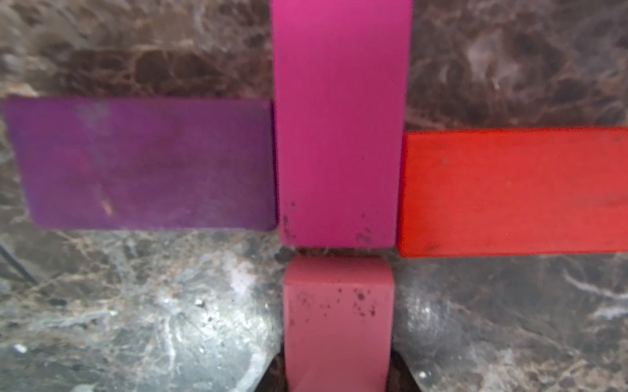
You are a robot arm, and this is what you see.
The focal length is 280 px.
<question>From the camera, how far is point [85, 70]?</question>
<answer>The depth is 7.8 centimetres.</answer>
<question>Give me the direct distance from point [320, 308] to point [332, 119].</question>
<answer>Just about 4.5 centimetres.</answer>
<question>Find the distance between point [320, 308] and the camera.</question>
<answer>7.5 centimetres.</answer>
